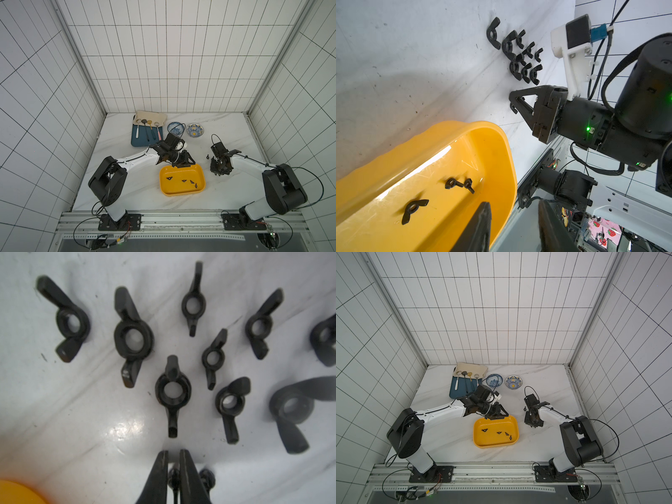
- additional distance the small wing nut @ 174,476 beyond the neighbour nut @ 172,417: 2.3 centimetres
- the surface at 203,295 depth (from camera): 6.7 centimetres
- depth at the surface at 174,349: 7.8 centimetres
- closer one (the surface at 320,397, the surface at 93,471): the surface at 320,397
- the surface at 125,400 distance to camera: 8.9 centimetres
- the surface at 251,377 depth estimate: 7.7 centimetres
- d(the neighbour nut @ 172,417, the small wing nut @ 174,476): 5.0 centimetres
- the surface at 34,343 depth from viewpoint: 8.6 centimetres
